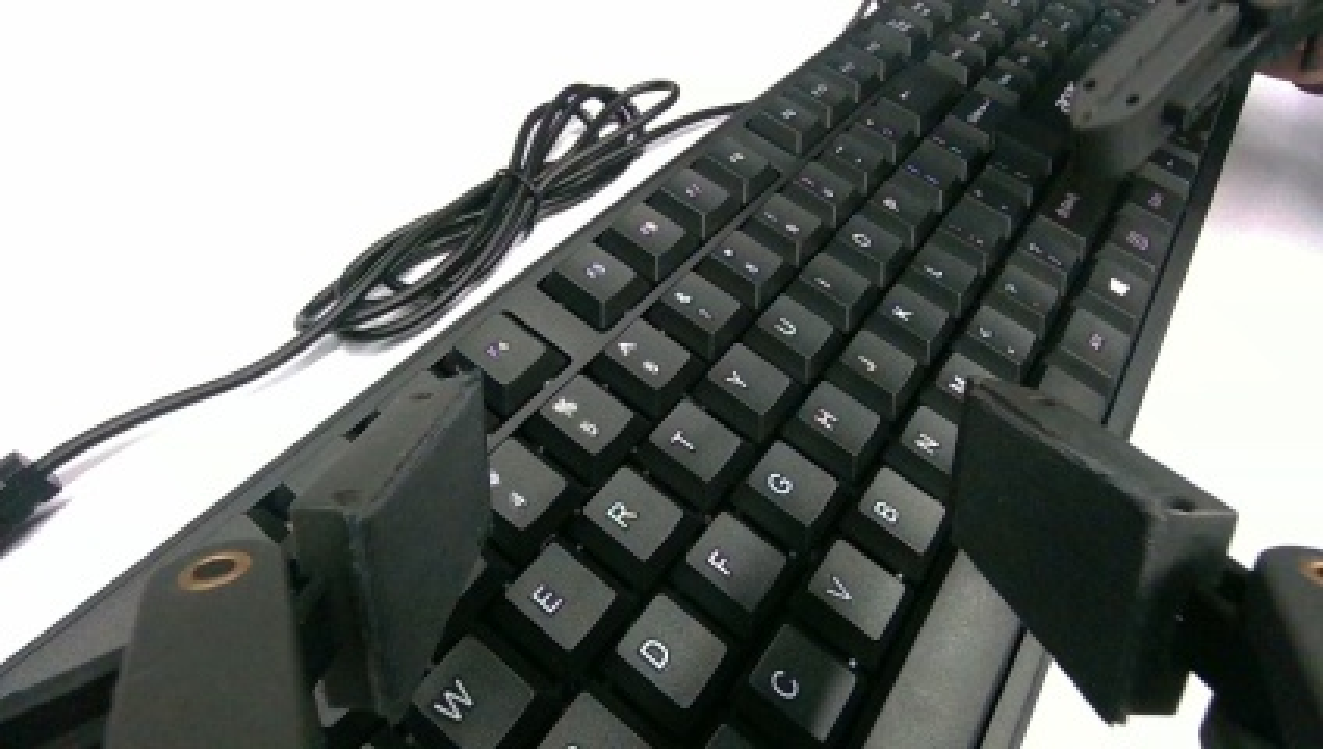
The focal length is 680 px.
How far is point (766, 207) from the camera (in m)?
0.171
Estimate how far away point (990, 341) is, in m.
0.156
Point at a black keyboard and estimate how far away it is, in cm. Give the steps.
Location: (809, 360)
Edges: (642, 185), (1032, 701)
Size in pixels = √((1032 − 642)² + (701 − 185)²) = 647 px
True size ≈ 13.8 cm
Distance from the camera = focal length × true size / size in pixels = 680 × 13.8 / 647 = 14.5 cm
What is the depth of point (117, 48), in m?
0.211
